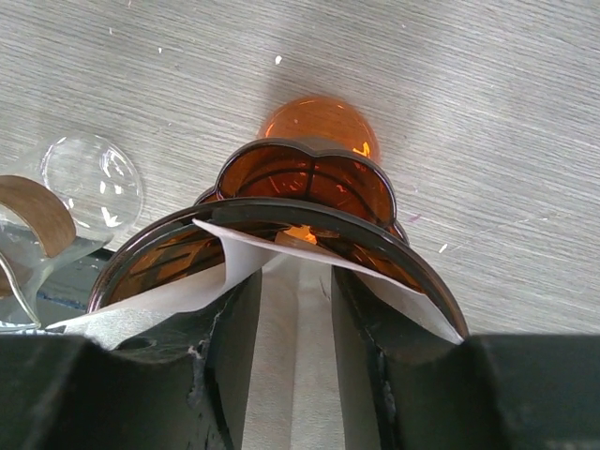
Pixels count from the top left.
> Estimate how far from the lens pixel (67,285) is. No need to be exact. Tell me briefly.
Close to 15 inches.
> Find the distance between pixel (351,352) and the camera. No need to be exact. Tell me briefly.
About 4 inches.
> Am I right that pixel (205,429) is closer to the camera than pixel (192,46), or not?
yes
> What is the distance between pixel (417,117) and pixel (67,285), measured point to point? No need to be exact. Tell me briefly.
Estimated: 13 inches.
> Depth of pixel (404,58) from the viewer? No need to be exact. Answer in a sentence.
Pixel (404,58) sits about 10 inches away.
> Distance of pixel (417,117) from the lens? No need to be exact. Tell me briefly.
Depth: 11 inches.
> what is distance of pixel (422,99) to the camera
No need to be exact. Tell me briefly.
11 inches or so.
